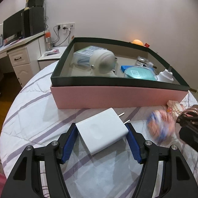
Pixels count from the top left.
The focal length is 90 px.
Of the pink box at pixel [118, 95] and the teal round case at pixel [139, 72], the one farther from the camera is the teal round case.
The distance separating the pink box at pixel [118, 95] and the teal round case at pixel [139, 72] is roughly 8.1 cm.
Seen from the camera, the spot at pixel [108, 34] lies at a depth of 101.9 cm.
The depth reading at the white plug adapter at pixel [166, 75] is 16.1 cm.
